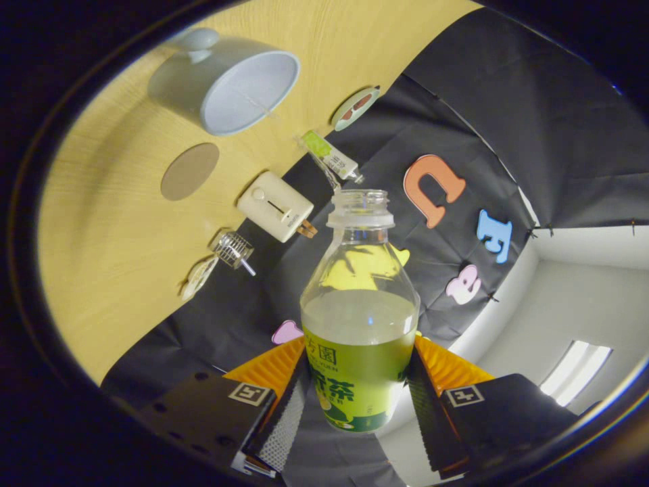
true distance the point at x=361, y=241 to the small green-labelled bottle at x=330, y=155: 19.2 in.
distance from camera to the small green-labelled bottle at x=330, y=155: 20.3 in.
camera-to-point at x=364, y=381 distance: 3.4 in.
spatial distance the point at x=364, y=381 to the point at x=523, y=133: 43.6 in.
